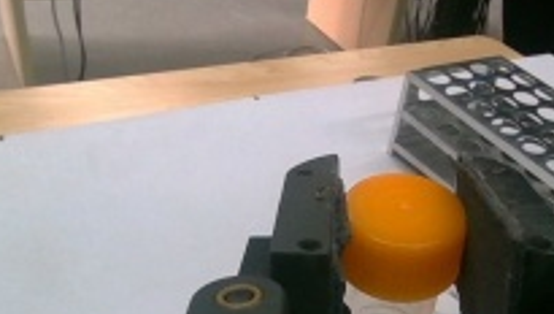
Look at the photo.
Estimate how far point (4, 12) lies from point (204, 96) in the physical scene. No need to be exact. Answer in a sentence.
The distance is about 157 cm.
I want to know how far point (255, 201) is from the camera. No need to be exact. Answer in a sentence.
The camera is 40 cm from point (255, 201).
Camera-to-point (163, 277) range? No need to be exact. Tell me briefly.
About 34 cm.
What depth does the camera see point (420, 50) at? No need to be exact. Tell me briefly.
Approximately 71 cm.
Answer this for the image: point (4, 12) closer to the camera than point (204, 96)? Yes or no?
No.
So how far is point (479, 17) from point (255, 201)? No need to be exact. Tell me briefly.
About 143 cm, straight-line.
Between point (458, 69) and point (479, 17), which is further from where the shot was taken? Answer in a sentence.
That would be point (479, 17).
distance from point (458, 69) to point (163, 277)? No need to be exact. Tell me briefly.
Roughly 27 cm in a straight line.
